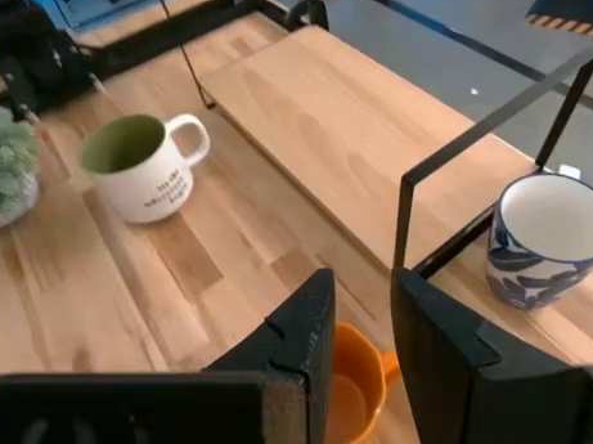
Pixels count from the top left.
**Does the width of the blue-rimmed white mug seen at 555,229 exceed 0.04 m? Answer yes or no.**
yes

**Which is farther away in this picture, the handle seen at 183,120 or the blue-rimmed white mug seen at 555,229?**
the handle

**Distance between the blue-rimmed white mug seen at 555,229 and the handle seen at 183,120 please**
0.395 m

